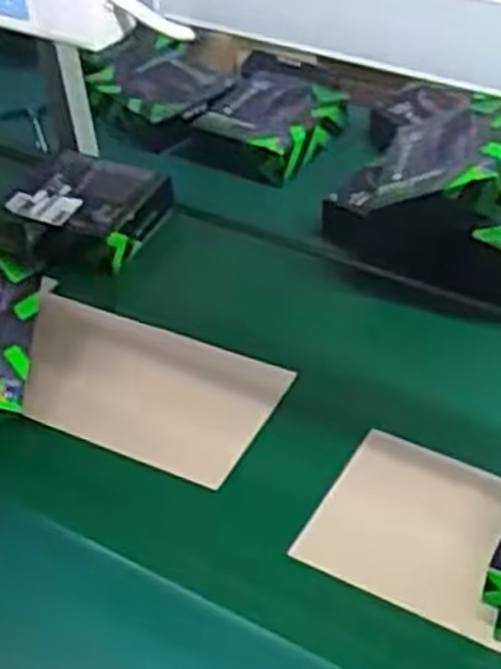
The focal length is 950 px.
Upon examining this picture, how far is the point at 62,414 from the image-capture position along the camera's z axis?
1040mm

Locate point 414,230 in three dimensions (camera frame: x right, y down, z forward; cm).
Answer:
(19.0, -11.9, 111.9)

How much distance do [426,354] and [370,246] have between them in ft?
0.53

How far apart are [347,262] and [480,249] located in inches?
7.06

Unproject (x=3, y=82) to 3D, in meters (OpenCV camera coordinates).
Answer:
(-0.377, -0.382, 1.516)

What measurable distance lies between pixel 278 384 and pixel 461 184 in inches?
11.74

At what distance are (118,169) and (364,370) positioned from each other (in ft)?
1.46

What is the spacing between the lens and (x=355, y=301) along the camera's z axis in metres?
1.16

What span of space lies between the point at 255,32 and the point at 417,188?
671 millimetres

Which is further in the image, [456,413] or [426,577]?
[456,413]

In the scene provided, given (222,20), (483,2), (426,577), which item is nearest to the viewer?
(483,2)

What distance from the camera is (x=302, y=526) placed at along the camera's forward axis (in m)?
0.91

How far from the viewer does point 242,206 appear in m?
1.29

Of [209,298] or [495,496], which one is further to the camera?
[209,298]

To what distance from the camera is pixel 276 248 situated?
4.033 feet

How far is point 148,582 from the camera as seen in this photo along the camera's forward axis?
874 mm

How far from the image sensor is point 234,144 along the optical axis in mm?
1326

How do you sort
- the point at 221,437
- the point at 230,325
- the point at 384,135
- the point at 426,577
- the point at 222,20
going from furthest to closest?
the point at 384,135 > the point at 230,325 > the point at 221,437 > the point at 426,577 > the point at 222,20

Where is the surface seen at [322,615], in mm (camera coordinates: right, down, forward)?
(67, 263, 871)

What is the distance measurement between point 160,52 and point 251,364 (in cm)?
58.8

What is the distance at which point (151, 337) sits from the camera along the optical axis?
113.0 centimetres

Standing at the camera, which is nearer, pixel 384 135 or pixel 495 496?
pixel 495 496

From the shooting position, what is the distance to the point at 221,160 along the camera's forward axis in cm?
134.2
